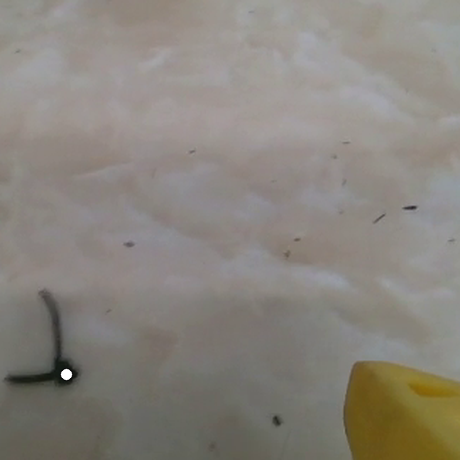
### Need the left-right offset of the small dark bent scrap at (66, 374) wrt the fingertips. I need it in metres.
Measured left/right from the fingertips, the small dark bent scrap at (66, 374) sits 0.024 meters to the left.

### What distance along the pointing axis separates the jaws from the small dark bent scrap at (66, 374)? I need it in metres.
The gripper's remaining advance to be level with the small dark bent scrap at (66, 374) is 0.046 meters.

